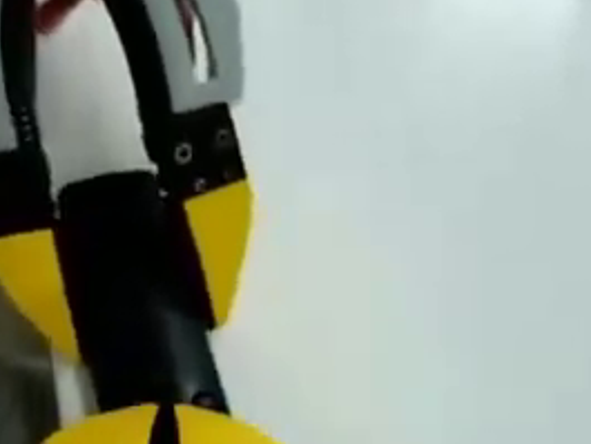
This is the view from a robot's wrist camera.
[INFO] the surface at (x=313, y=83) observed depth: 22 cm
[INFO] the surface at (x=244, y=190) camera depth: 13 cm
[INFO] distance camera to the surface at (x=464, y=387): 17 cm
